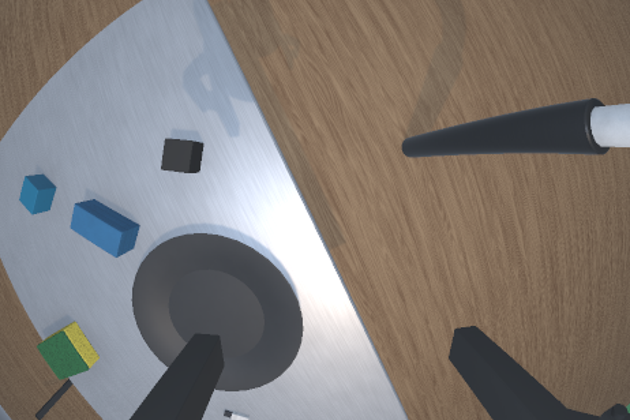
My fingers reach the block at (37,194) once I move 0.373 m to the left, 0.058 m up and 0.194 m forward.
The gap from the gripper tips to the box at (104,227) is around 0.310 m.
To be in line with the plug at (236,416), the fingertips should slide 0.123 m to the left.
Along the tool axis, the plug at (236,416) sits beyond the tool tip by 0.240 m.
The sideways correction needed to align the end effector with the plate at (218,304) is 0.121 m to the left.
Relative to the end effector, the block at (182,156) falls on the left.
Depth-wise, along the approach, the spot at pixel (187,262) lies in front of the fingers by 0.228 m.
